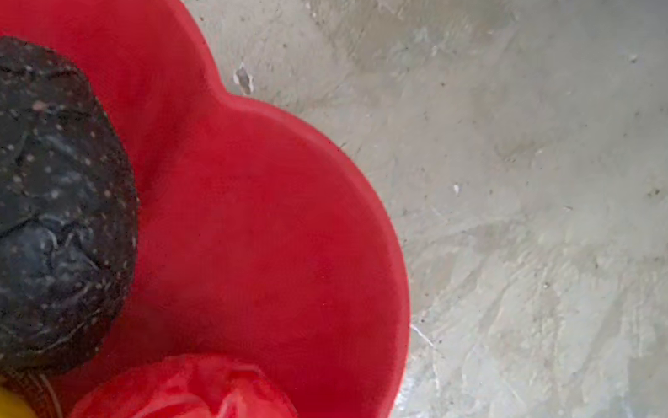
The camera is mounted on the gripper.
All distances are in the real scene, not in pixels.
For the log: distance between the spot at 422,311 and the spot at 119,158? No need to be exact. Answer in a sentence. Measured in 3D, the distance from the spot at 422,311 to the spot at 119,158 is 12cm.
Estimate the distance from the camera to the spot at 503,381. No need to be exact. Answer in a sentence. The scene depth at the spot at 503,381 is 21cm.
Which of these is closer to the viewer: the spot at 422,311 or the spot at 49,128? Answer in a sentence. The spot at 422,311 and the spot at 49,128 differ in depth, and the closer of them is the spot at 49,128.
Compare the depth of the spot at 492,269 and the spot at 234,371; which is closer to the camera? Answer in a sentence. When the spot at 492,269 and the spot at 234,371 are compared by distance to the camera, the closer is the spot at 234,371.
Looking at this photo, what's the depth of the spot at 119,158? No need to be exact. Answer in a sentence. Relative to the camera, the spot at 119,158 sits at a depth of 14cm.
